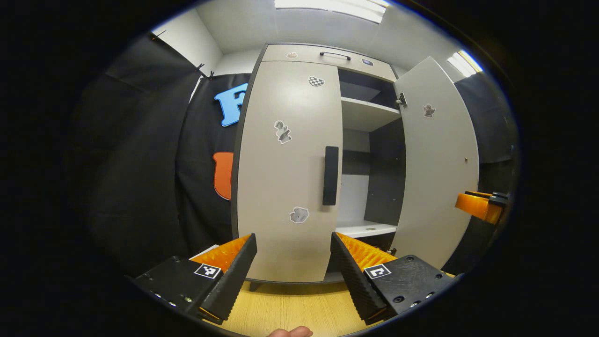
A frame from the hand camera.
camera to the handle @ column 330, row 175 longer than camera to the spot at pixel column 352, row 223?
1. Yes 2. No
2
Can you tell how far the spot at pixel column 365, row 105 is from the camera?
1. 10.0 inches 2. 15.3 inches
2
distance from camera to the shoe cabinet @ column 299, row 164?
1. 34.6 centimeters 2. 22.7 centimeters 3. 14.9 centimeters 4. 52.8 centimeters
1
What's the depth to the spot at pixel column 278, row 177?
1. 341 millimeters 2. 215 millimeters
1
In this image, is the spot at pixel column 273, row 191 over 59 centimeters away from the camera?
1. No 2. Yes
1
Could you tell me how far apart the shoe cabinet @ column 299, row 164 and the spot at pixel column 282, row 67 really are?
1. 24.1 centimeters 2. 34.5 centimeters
2
